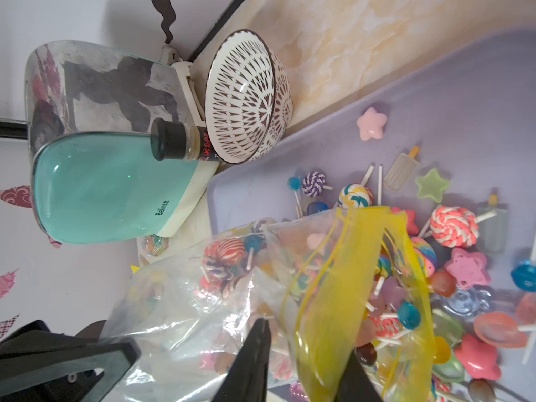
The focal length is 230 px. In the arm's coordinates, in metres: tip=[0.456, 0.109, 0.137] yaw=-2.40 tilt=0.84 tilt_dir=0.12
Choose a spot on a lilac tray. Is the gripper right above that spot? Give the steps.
Lilac tray: at (499, 111)
Spot straight below the gripper: (391, 272)
Error right in the picture ≈ 0.059 m
Error up in the picture ≈ 0.102 m
Picture right, in the arm's axes = (cos(yaw), sin(yaw)) = (cos(-2.40), sin(-2.40)) = (-0.737, -0.675)
Picture up, in the arm's axes = (-sin(yaw), cos(yaw)) = (0.675, -0.737)
Move = error right × picture right + error up × picture up = 0.059 × (-0.737, -0.675) + 0.102 × (0.675, -0.737) = (0.025, -0.115) m
Goal = tip + move = (0.456, 0.109) + (0.025, -0.115) = (0.481, -0.006) m
Length of the move = √(0.025² + (-0.115)²) = 0.118 m
Lined up (within 0.02 m)? 0.118 ≥ 0.02, so no
